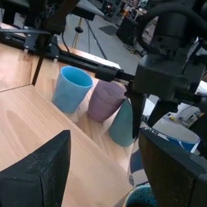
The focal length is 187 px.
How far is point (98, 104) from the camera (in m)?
0.503
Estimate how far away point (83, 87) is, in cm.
45.9
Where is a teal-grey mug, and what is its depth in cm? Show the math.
Location: (124, 123)
Edge pixels: (119, 108), (121, 146)
Size in pixels = √((121 − 119)² + (146 − 108)²) = 38 px
Physical size ≈ 10.4 cm
Depth = focal length × physical size ÷ size in pixels = 187 × 10.4 ÷ 38 = 51.2 cm
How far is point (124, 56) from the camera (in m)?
3.975
